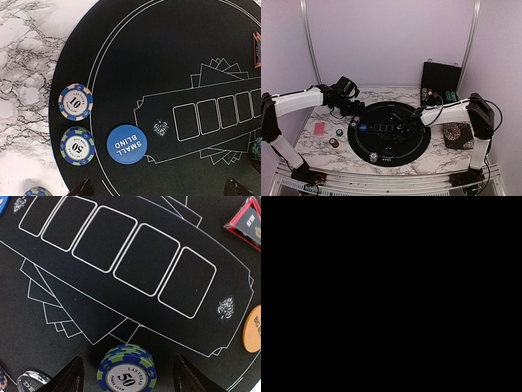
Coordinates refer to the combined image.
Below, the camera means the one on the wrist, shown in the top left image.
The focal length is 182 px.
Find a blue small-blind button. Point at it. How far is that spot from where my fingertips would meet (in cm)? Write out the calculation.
Where the fingertips would meet: pixel (159, 190), depth: about 9.3 cm
Blue small-blind button: pixel (127, 144), depth: about 21.0 cm
Ahead = object depth - fingertip depth = 21.0 - 9.3 = 11.7 cm
Right of the fingertips: about -3.7 cm
Down from the fingertips: about 0.5 cm
Distance = sqrt(ahead^2 + right^2 + down^2) = sqrt(11.7^2 + (-3.7)^2 + 0.5^2) = 12.3 cm
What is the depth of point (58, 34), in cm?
20.2
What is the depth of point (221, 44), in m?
0.268
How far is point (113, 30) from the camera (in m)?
0.221
